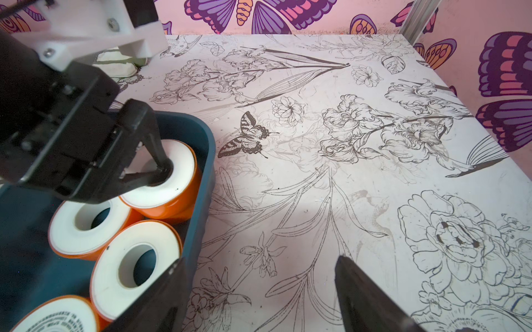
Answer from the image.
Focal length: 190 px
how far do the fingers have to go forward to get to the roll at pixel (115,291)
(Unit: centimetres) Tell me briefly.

2.5 cm forward.

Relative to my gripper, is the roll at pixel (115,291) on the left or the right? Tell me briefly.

Left, that's it.

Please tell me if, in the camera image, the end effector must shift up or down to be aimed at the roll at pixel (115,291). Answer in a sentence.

It's down.

